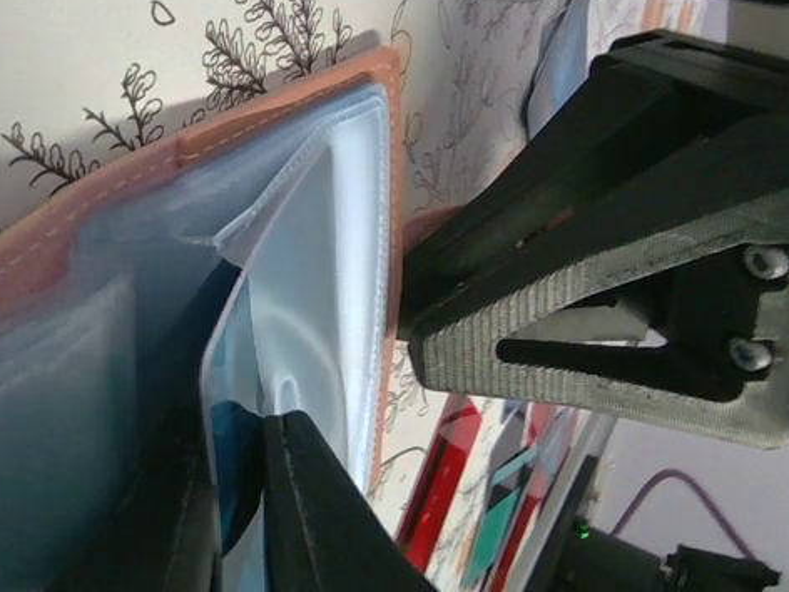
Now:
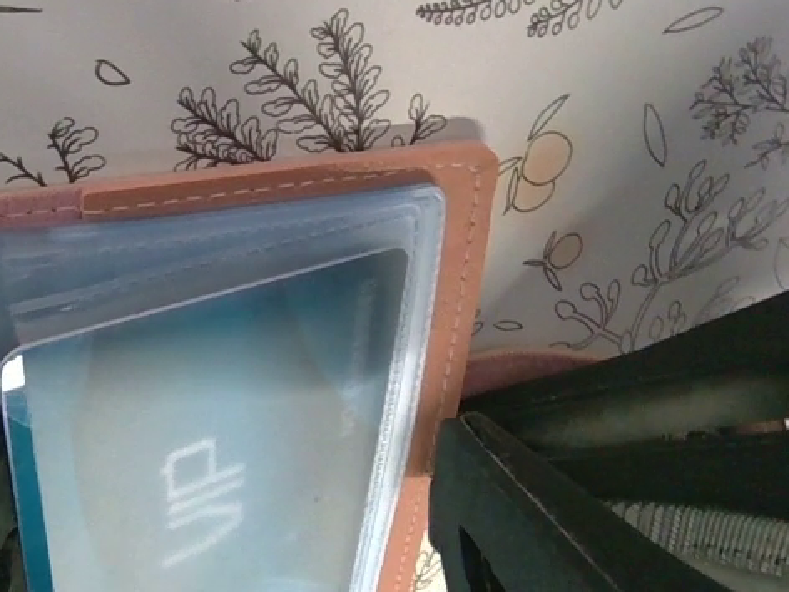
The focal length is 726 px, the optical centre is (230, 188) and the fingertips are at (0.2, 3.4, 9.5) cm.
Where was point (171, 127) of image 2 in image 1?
[202, 62]
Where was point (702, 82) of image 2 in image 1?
out of view
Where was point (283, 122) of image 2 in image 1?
[268, 45]
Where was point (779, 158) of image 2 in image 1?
[494, 34]
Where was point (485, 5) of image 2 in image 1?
out of view
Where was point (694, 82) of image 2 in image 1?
out of view
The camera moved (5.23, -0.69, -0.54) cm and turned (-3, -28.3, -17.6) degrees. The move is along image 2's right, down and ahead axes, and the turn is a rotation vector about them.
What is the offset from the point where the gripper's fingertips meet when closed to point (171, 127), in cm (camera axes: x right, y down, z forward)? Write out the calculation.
Match in image 1: (202, 62)
Lens distortion: small
Without the rotation = (202, 62) rotated by (3, 28.3, 17.6) degrees = (636, 61)
Disparity in x = 636 − 171 = 465 px
Pixels from centre = 636 − 230 = 406 px
Depth = (focal length × move right − pixels from centre × move ahead) / disparity = (726 × 5.23 − 406 × (-0.54)) / 465 = (3796.98 − (-219.24)) / 465 = 4016.22 / 465 = 8.6 cm
Right of the camera = (x − centre x) × depth / focal length = (171 − 230) × 8.6 / 726 = -0.7 cm
Down from the camera = (y − centre y) × depth / focal length = (127 − 188) × 8.6 / 726 = -0.7 cm
Offset = (right, down, depth) − fingertips = (-0.7, -0.7, 8.6) − (0.2, 3.4, 9.5) = (-0.9, -4.1, -0.9) cm
Between the fingers? no
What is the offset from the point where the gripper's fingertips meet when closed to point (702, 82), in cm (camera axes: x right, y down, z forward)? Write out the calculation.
Match in image 1: out of view, so can't triangulate
Estimated depth ≈ 11.4 cm
Right of the camera = (x − centre x) × depth / focal length = (702 − 230) × 11.4 / 726 = 7.4 cm
Down from the camera = (y − centre y) × depth / focal length = (82 − 188) × 11.4 / 726 = -1.7 cm
Offset = (right, down, depth) − fingertips = (7.4, -1.7, 11.4) − (0.2, 3.4, 9.5) = (7.2, -5.1, 1.9) cm
Between the fingers? no
